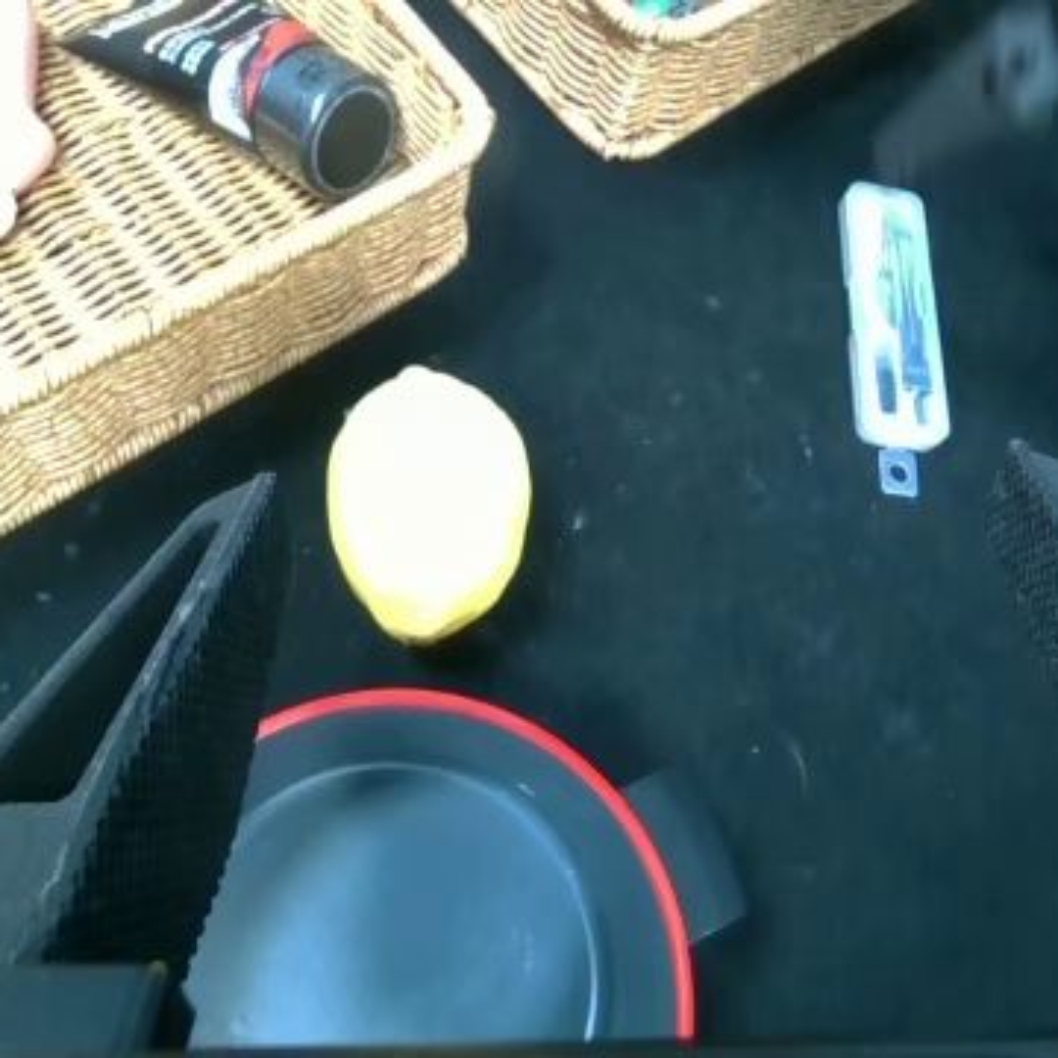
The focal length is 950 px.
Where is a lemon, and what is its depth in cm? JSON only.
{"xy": [427, 506], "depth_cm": 28.2}
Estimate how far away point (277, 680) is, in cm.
30.5
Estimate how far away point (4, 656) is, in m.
0.291
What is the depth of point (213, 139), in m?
0.368
